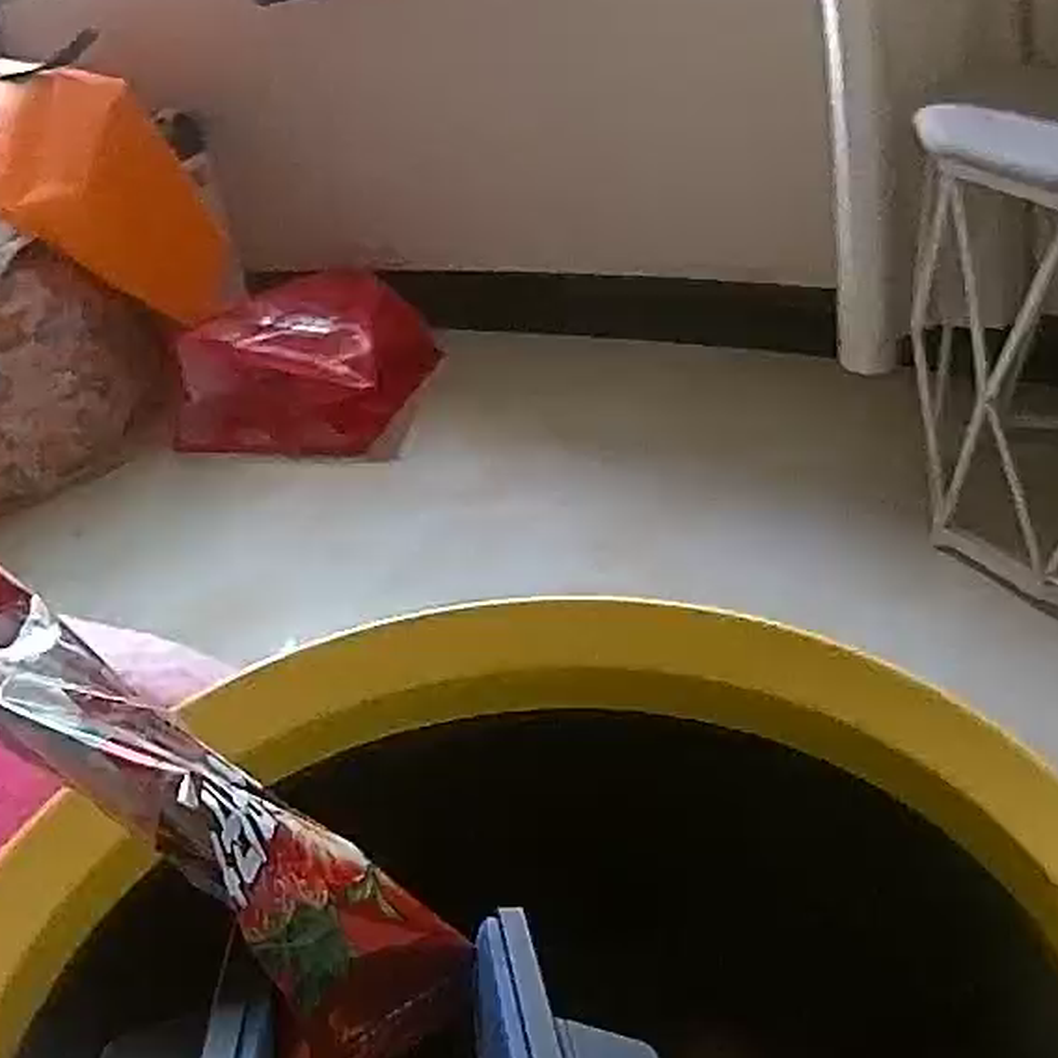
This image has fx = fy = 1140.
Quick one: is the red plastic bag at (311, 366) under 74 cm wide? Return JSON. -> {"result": true}
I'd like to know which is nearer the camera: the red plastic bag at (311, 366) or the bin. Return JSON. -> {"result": "bin"}
